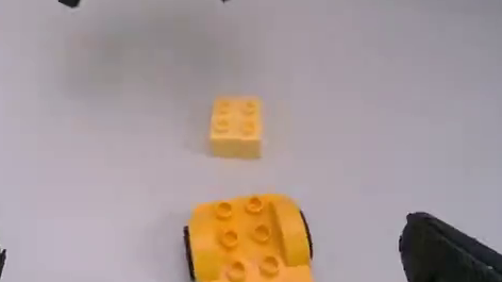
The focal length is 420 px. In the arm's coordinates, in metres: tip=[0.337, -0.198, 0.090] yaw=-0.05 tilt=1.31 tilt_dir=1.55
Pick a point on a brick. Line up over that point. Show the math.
Brick: pixel (235, 128)
Going straight down, the gripper lands: below the picture
Gap right in the picture: about 0.010 m
Gap up in the picture: about 0.130 m
Picture right, in the arm's axes = (cos(yaw), sin(yaw)) = (cos(-0.05), sin(-0.05)) = (0.999, -0.050)
Picture up, in the arm's axes = (-sin(yaw), cos(yaw)) = (0.050, 0.999)
Move = gap right * picture right + gap up * picture up = 0.010 * (0.999, -0.050) + 0.130 * (0.050, 0.999) = (0.016, 0.129) m
Target = tip + move = (0.337, -0.198) + (0.016, 0.129) = (0.353, -0.069) m
Distance to move = sqrt(0.016^2 + 0.129^2) = 0.130 m
Lined up to begin with (within 0.02 m)? 0.130 >= 0.02, so no
